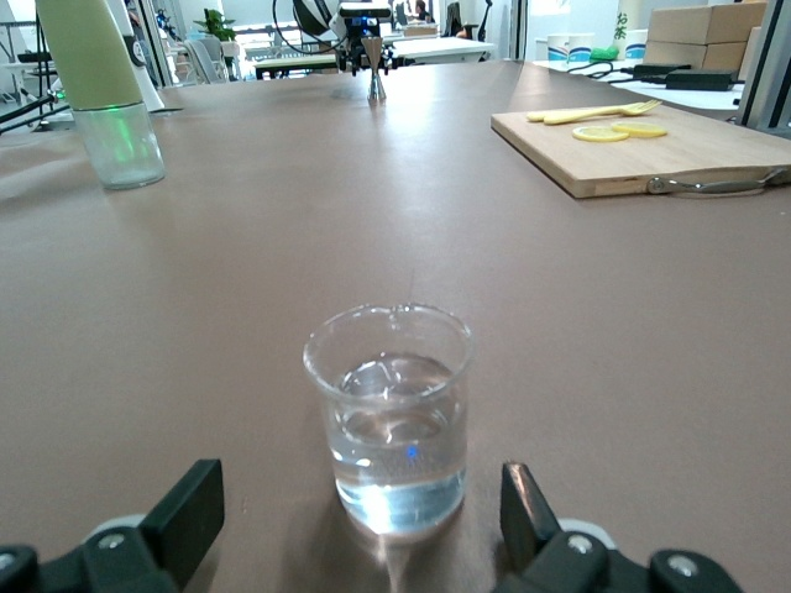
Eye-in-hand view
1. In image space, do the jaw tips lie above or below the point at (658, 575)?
above
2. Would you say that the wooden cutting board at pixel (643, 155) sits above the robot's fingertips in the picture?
yes
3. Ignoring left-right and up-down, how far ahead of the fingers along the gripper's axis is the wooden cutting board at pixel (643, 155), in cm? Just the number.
29.9
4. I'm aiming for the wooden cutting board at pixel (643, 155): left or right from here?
right
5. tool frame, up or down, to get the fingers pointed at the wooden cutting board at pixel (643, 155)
up
